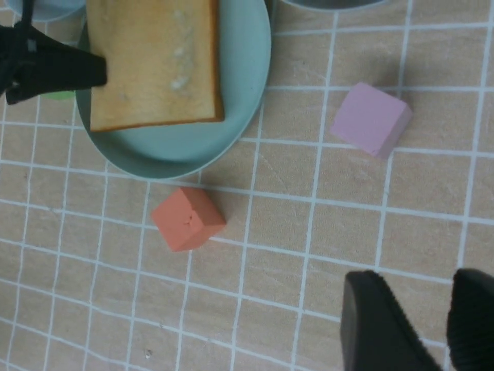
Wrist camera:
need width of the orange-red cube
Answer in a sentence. The orange-red cube is roughly 4.8 centimetres across.
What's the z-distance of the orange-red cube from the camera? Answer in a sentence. The distance between the lens and the orange-red cube is 35.0 centimetres.
